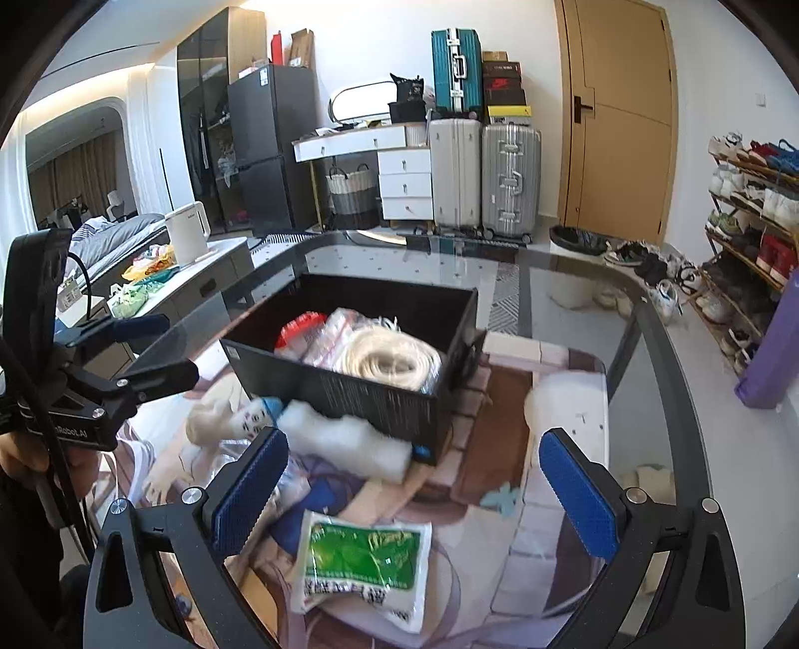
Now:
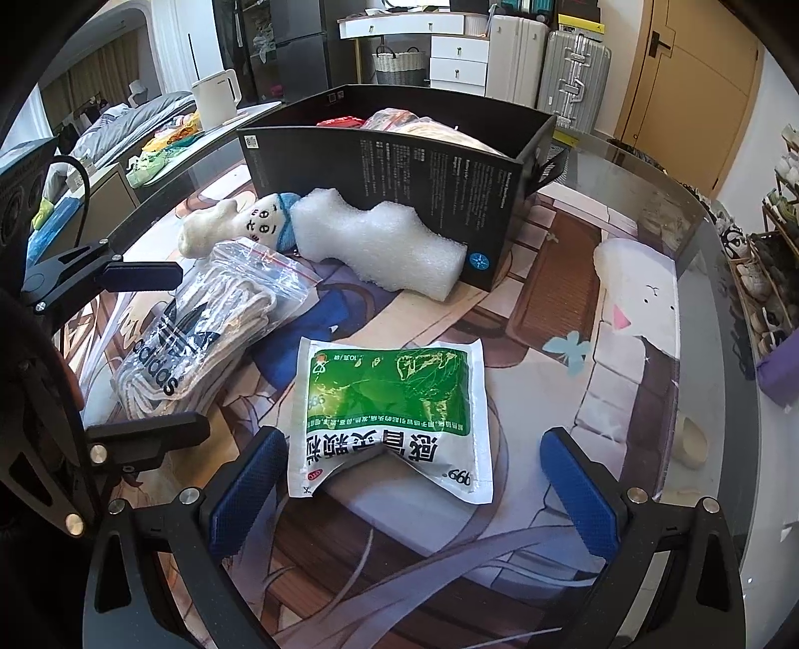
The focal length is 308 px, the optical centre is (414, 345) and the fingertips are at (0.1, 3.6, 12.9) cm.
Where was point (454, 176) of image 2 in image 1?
[391, 403]
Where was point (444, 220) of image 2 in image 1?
[391, 427]
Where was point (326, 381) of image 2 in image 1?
[320, 545]
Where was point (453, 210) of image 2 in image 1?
[396, 422]
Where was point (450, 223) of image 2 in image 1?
[396, 429]
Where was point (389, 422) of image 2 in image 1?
[356, 578]
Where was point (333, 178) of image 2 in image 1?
[304, 392]
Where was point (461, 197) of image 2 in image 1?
[399, 415]
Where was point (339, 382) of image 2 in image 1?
[329, 547]
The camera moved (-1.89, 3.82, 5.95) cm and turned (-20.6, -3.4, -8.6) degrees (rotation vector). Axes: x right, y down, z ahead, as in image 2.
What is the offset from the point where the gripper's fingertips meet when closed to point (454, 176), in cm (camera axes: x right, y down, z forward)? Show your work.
In image 1: (391, 403)
Lens distortion: too large to triangulate
Estimated depth: about 11.0 cm
Right of the camera: about 1.6 cm
Down from the camera: about -6.8 cm
From the fingertips = (right, down, depth) - fingertips = (1.6, -6.8, 11.0) - (0.1, 3.6, 12.9) = (1.5, -10.4, -1.9) cm
If I closed now, would that point be between the fingertips? no
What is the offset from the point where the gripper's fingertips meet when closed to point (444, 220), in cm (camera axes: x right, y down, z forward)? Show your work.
In image 1: (391, 427)
Lens distortion: too large to triangulate
Estimated depth: about 13.1 cm
Right of the camera: about 1.4 cm
Down from the camera: about -5.7 cm
From the fingertips = (right, down, depth) - fingertips = (1.4, -5.7, 13.1) - (0.1, 3.6, 12.9) = (1.3, -9.3, 0.2) cm
If I closed now, would that point be between the fingertips? no
